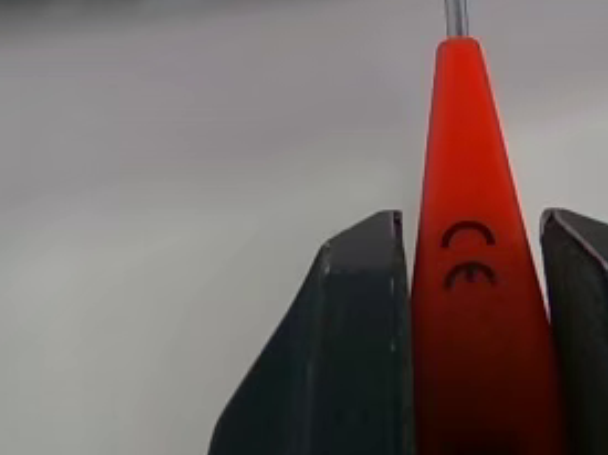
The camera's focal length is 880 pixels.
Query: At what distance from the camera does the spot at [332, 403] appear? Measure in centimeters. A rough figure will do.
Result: 6 cm.
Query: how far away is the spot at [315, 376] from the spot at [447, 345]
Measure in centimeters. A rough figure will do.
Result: 2 cm.
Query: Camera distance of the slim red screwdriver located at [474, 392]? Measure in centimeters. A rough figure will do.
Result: 8 cm.
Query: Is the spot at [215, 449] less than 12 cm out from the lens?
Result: Yes.
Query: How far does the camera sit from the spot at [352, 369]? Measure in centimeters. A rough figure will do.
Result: 7 cm.
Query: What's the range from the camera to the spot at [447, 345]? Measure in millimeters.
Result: 80 mm.
